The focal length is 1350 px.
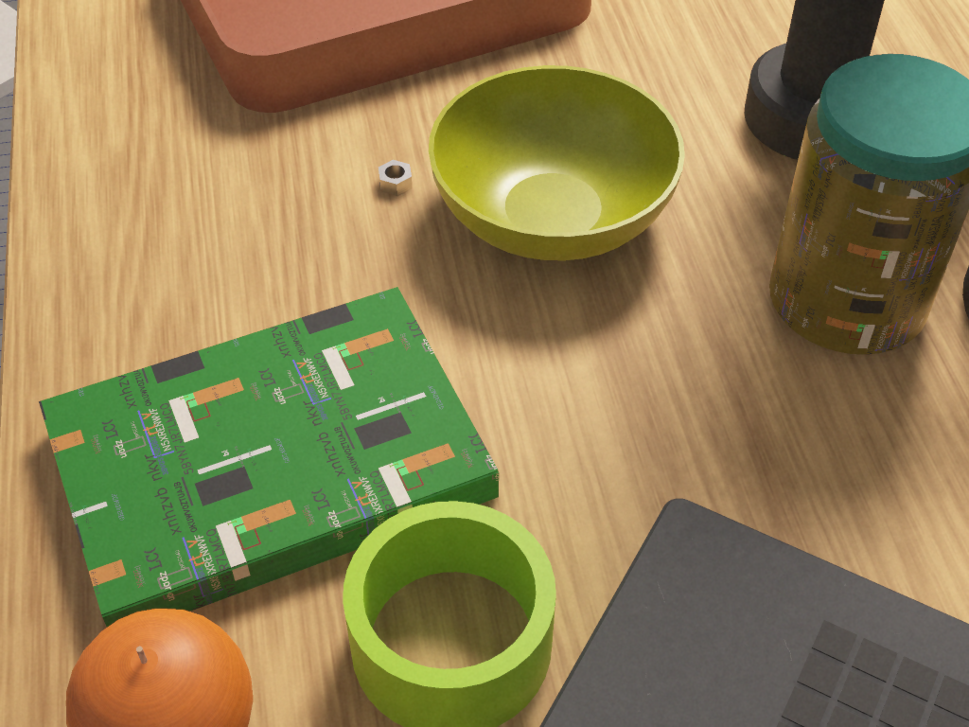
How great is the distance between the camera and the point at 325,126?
0.865 m

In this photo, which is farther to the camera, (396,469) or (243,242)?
(243,242)

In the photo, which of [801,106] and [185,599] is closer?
[185,599]

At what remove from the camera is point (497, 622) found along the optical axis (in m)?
0.638

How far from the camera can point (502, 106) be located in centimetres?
82.8

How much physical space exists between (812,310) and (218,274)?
0.335 meters

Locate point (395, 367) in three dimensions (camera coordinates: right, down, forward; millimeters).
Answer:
(-47, 2, 709)

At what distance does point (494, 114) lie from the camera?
828 millimetres

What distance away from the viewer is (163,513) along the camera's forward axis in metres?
0.651

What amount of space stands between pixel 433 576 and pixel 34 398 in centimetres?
24.2

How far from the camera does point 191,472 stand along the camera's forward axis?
2.185ft

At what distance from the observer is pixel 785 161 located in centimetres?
84.4

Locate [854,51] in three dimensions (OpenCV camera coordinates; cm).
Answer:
(21.8, -18.4, 79.7)

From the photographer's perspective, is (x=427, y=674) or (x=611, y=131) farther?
(x=611, y=131)

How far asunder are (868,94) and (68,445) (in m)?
0.432

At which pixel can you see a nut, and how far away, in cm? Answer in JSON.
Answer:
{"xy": [393, 172], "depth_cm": 83.2}

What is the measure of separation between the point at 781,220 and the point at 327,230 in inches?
10.67

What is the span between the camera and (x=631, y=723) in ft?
1.946
